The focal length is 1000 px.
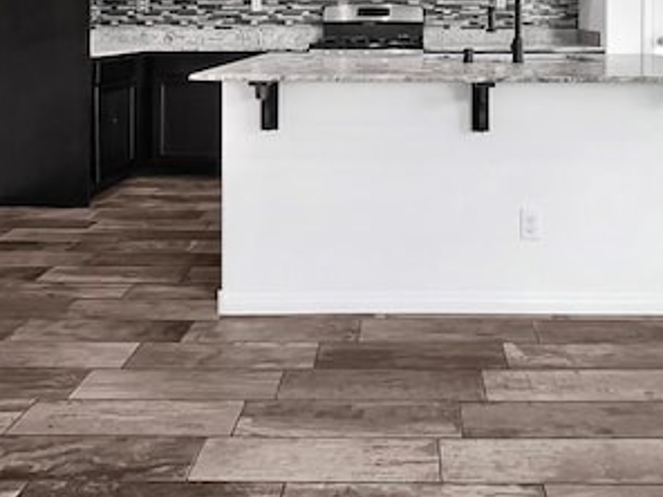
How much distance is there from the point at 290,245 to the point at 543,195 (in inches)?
35.7

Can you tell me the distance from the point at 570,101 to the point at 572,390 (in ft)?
3.64

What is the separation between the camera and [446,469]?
229 cm

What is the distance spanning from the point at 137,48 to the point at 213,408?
4.54 meters

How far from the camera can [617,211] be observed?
346cm

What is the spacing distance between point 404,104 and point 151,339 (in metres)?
1.15

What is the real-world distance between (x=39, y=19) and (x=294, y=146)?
269cm

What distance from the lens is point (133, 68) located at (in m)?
6.37

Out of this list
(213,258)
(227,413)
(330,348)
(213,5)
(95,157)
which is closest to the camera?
(227,413)

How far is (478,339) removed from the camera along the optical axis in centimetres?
325

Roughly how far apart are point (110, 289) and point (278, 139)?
0.96m

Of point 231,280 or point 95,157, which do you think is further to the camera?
point 95,157

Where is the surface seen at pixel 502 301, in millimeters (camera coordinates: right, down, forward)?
(605, 184, 3535)

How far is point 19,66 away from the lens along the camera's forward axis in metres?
5.63

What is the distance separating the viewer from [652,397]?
2700 mm

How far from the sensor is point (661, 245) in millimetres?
3467

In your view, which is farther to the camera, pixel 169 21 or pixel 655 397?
pixel 169 21

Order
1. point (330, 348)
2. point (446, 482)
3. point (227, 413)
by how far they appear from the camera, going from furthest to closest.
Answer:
point (330, 348), point (227, 413), point (446, 482)

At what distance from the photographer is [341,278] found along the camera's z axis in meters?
3.59

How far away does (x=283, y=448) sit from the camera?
2430 millimetres

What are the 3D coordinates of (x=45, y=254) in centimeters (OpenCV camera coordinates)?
(-126, 2, 459)

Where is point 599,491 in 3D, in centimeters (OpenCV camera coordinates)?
(57, 52, 216)

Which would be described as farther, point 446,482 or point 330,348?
point 330,348
